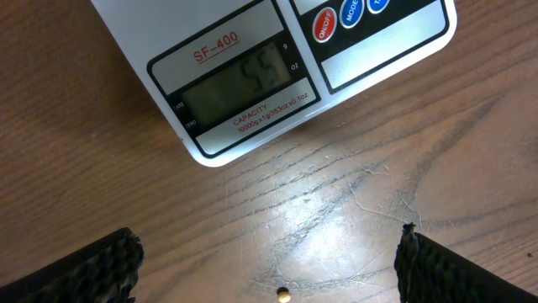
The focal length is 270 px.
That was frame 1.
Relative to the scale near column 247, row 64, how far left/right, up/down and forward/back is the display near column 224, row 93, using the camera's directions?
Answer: left by 0.5 inches, down by 0.5 inches, forward by 0.1 inches
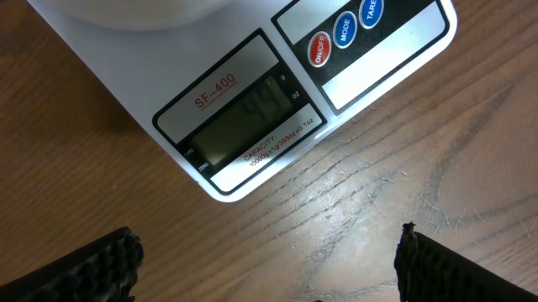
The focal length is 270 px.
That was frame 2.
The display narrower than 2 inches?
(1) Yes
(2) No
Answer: (1) Yes
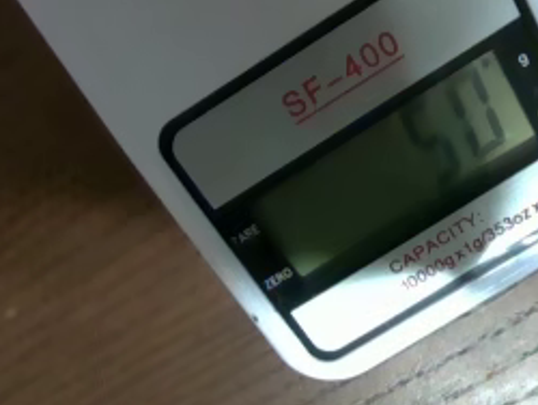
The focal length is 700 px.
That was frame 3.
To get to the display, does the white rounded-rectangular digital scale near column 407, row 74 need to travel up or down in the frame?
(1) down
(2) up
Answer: (1) down
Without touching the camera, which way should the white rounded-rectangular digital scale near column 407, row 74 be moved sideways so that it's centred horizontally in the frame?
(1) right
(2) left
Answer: (2) left
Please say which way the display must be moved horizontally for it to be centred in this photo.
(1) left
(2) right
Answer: (1) left
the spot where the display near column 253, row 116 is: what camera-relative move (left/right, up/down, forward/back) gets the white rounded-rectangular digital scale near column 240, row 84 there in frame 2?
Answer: right by 0.2 inches, down by 0.6 inches, forward by 0.2 inches
